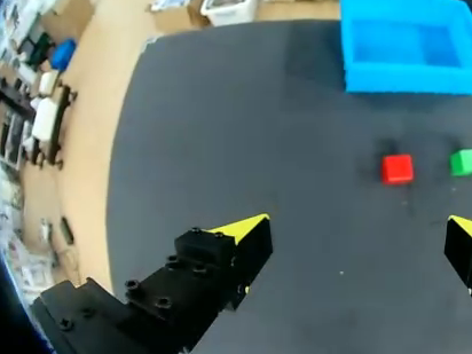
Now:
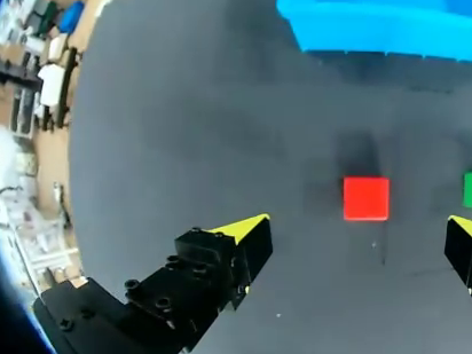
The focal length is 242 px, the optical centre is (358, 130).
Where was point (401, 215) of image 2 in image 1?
[418, 181]
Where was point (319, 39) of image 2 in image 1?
[359, 84]
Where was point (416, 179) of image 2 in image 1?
[422, 161]
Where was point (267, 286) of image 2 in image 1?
[335, 247]
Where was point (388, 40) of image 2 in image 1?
[397, 84]
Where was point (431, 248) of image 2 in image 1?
[438, 203]
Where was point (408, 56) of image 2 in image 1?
[407, 93]
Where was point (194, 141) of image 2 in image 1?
[276, 148]
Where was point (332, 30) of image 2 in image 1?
[369, 78]
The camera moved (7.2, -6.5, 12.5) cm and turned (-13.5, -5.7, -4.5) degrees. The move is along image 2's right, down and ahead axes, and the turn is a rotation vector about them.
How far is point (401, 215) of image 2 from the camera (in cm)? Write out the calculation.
Same point in image 1: (418, 181)
Lens distortion: too large to triangulate
Estimated depth ≈ 18.7 cm
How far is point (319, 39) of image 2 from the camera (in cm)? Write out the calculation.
Same point in image 1: (359, 84)
Lens distortion: too large to triangulate
Estimated depth ≈ 18.0 cm
